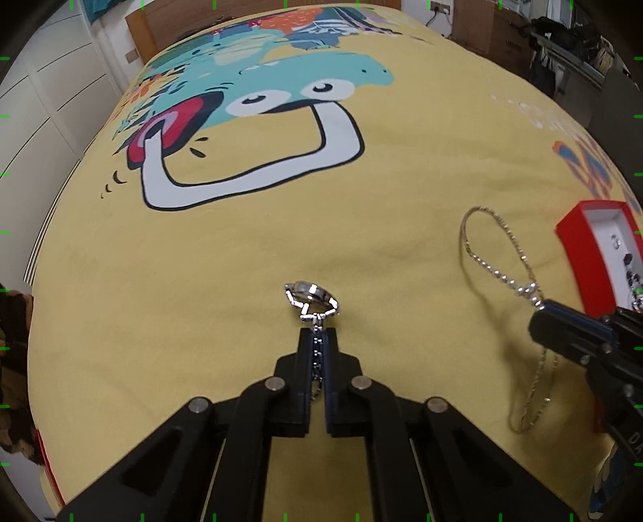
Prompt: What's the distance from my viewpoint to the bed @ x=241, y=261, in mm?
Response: That's 163 mm.

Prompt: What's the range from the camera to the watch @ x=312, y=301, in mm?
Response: Roughly 137 mm.

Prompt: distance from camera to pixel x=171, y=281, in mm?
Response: Looks like 164 mm.

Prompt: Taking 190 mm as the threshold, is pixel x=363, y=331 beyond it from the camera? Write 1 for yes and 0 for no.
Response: 0

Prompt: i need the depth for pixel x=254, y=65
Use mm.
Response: 378 mm or so.

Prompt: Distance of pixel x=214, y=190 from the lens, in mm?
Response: About 195 mm.

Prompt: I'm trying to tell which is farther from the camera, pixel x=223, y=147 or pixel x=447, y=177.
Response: Pixel x=223, y=147.

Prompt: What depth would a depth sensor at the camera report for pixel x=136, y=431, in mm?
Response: 116 mm.

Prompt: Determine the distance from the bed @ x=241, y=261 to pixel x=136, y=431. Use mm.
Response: The distance is about 159 mm.

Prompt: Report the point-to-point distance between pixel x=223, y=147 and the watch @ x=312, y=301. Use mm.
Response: Close to 195 mm.

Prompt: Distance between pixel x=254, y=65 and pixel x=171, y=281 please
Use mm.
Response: approx 498 mm

